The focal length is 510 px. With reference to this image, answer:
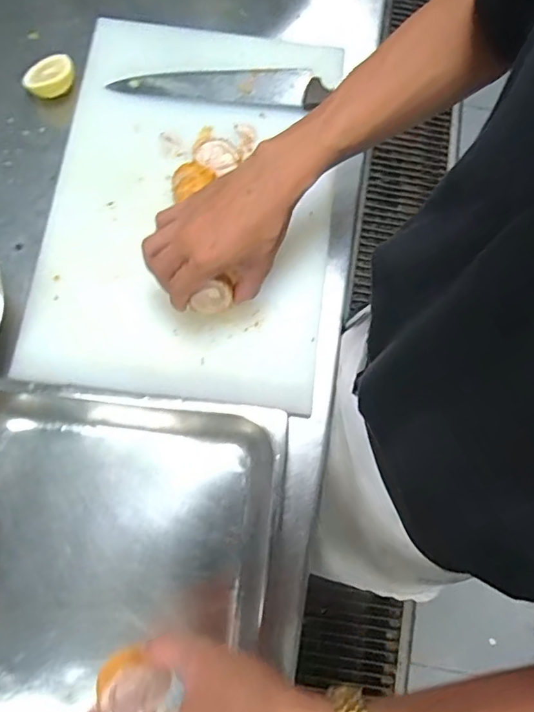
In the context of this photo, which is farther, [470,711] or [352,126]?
[352,126]

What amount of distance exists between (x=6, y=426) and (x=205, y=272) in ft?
0.863

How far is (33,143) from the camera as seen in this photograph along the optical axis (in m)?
0.613

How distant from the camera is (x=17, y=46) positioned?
62.7 centimetres

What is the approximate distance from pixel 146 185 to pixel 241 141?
4.81 inches

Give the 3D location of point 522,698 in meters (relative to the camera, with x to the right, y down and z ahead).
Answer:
(0.152, 0.204, 0.306)

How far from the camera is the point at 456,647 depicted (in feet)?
4.317

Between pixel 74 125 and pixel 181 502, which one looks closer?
pixel 181 502

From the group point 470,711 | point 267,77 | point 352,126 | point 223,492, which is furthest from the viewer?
point 267,77

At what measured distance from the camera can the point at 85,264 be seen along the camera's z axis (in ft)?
1.867

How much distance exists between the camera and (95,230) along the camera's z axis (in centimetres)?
56.8

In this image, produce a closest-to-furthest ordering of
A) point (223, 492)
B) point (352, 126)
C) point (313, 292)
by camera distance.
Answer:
point (352, 126), point (223, 492), point (313, 292)

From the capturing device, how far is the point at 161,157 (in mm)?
592

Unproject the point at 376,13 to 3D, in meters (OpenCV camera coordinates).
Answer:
(0.145, -0.454, 0.677)

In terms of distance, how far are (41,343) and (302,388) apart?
277mm

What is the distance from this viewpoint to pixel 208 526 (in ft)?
1.666

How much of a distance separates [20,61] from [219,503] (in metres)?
0.571

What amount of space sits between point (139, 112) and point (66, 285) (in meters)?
0.227

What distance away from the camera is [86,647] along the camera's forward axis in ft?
1.608

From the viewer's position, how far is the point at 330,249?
0.583m

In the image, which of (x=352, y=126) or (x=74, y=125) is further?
(x=74, y=125)

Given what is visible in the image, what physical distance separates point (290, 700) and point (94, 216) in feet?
1.595

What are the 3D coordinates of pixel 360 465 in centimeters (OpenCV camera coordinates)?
(8.7, 10.1, 47.7)
